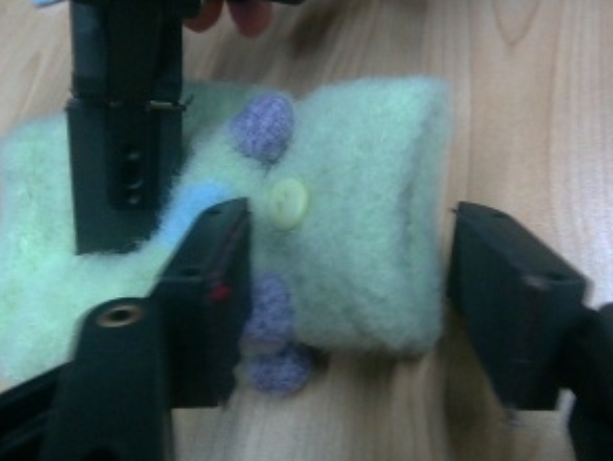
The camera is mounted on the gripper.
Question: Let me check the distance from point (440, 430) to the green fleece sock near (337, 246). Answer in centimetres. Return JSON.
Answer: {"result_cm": 5}

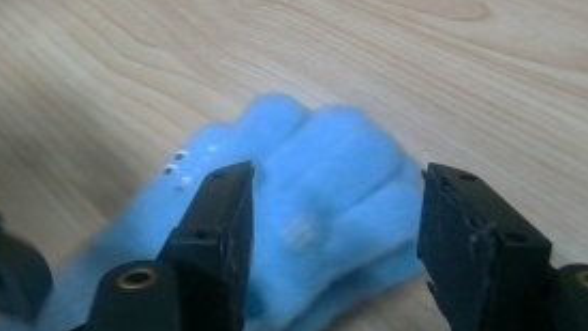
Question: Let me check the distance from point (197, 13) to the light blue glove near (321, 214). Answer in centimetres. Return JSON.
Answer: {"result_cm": 13}

